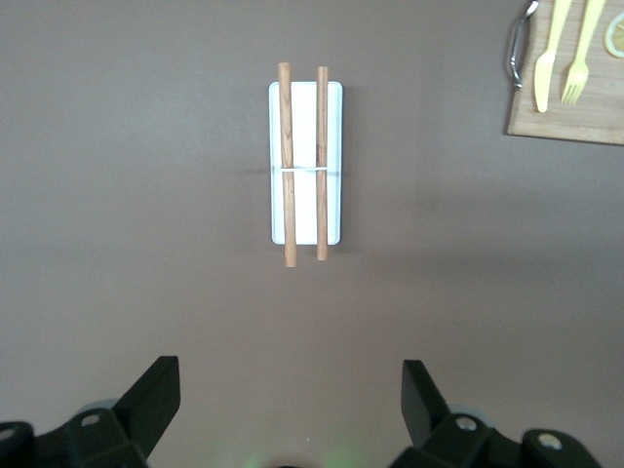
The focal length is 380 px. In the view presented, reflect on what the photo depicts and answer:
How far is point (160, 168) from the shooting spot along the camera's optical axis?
1.918 ft

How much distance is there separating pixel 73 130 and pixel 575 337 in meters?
0.872

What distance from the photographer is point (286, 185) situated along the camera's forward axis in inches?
17.70

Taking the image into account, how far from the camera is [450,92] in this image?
0.549m

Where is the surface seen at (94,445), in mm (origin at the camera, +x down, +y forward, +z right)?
(55, 99, -59)

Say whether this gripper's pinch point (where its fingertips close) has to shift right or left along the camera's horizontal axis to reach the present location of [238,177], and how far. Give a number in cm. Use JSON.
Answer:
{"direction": "left", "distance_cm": 10.8}

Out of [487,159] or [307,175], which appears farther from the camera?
[487,159]

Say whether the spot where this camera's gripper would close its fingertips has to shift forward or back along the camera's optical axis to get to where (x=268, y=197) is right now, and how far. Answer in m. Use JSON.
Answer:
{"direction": "forward", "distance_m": 0.425}

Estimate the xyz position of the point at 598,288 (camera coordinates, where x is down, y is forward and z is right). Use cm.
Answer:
(8.1, 60.4, 45.7)

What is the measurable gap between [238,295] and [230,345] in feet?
0.302

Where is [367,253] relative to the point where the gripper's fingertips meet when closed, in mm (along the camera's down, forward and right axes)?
(-39, 439, 93)

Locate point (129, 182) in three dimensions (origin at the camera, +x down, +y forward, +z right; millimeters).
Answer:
(-87, 591, -292)

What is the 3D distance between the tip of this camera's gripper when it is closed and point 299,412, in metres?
0.563

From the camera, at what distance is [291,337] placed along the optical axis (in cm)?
63.9

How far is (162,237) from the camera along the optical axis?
60.8cm

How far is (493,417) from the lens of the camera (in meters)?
0.660

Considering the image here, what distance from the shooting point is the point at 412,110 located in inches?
21.90

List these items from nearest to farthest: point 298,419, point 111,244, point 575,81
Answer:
point 575,81 → point 111,244 → point 298,419

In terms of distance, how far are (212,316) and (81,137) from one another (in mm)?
347

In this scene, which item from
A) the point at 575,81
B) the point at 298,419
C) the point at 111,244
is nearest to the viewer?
the point at 575,81

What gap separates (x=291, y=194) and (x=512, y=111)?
356 millimetres

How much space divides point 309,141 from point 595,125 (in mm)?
413

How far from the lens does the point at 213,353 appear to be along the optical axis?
64.9 centimetres

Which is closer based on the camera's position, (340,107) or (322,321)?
(340,107)

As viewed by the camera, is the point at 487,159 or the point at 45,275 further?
the point at 45,275

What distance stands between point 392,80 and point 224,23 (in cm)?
25.5

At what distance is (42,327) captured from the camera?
0.648 meters
